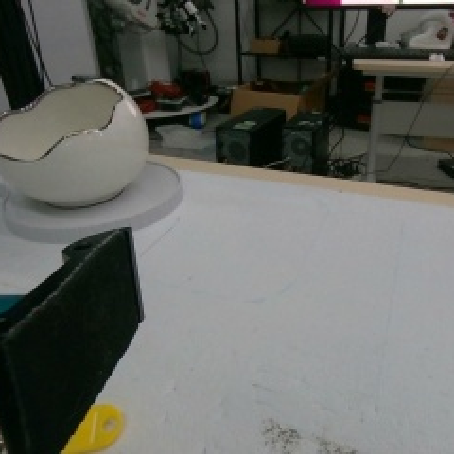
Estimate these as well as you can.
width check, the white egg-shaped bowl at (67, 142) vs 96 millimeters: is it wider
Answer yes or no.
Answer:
yes
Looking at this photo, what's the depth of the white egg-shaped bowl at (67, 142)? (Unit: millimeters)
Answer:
325 millimeters
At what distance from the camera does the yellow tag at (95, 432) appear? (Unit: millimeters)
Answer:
195 millimeters
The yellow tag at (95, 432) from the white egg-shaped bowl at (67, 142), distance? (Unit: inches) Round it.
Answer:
9 inches
